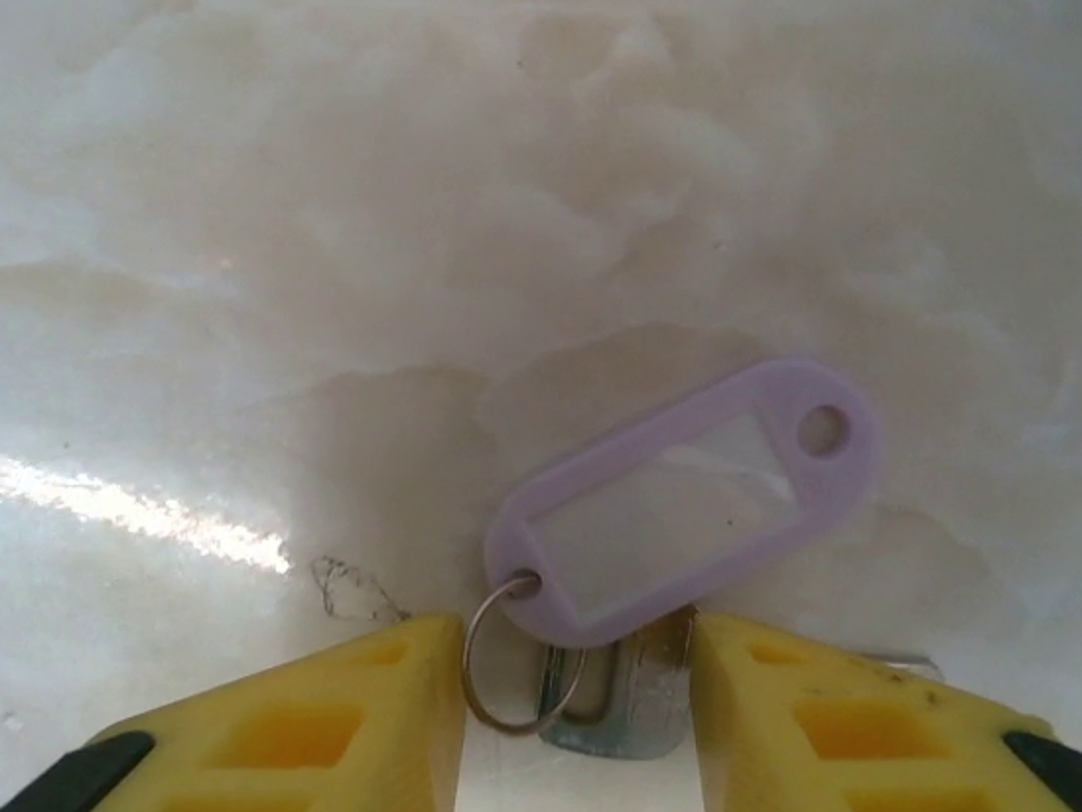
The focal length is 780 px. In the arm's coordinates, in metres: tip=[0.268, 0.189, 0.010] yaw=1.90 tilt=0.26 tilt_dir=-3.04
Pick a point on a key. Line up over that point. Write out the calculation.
Key: pixel (613, 720)
Where the gripper would land: (579, 640)
Offset right in the image ≈ 0.004 m
Offset up in the image ≈ -0.012 m
Image right, in the arm's axes = (cos(yaw), sin(yaw)) = (cos(1.90), sin(1.90)) = (-0.323, 0.946)
Image up, in the arm's axes = (-sin(yaw), cos(yaw)) = (-0.946, -0.323)
Move = offset right * image right + offset up * image up = 0.004 * (-0.323, 0.946) + (-0.012) * (-0.946, -0.323) = (0.010, 0.008) m
Goal = tip + move = (0.268, 0.189) + (0.010, 0.008) = (0.278, 0.197) m
Length of the move = sqrt(0.010^2 + 0.008^2) = 0.013 m
Lined up to begin with (within 0.02 m)? 0.013 < 0.02, so yes
